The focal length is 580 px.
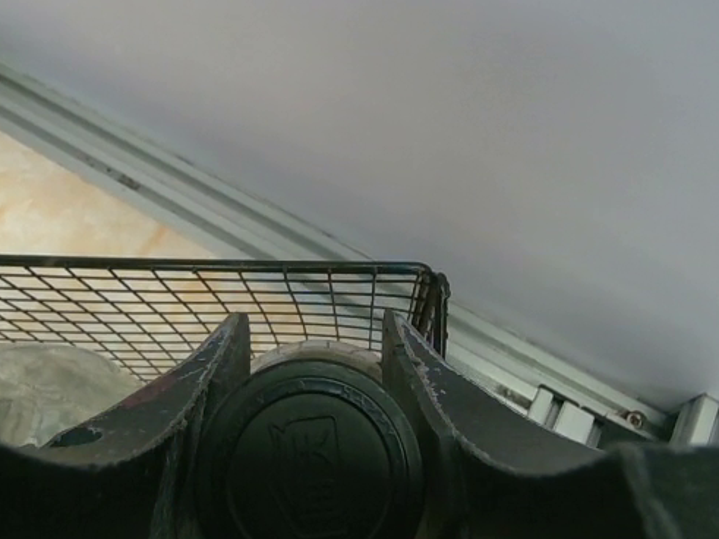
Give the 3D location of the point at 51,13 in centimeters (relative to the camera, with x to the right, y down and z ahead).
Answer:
(-24.0, -19.9, 42.6)

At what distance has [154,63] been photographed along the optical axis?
0.405 meters

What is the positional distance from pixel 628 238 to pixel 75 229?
0.387 m

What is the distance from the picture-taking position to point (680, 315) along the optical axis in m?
0.328

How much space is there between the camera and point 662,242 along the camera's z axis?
28.8 cm

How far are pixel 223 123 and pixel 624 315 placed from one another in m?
0.307

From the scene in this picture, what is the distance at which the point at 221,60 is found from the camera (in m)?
0.358

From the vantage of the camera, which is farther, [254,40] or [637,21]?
[254,40]

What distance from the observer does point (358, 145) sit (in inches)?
14.02

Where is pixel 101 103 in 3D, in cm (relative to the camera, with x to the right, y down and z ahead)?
(-24.0, -15.5, 51.7)

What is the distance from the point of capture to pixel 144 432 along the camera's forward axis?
0.250 ft

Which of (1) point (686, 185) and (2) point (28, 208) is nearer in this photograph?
(1) point (686, 185)

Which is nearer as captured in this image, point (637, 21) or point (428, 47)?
point (637, 21)

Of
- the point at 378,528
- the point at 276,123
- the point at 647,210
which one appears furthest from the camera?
the point at 276,123

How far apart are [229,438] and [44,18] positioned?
482mm

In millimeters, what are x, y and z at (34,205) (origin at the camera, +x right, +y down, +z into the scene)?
(-262, -51, 447)

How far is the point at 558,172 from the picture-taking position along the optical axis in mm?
285

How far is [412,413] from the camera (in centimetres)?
9.7

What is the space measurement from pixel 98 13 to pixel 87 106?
168mm

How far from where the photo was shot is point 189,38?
1.164 feet

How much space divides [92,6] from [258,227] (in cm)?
20.1

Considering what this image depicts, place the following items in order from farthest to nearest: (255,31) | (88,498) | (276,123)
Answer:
(276,123) > (255,31) > (88,498)
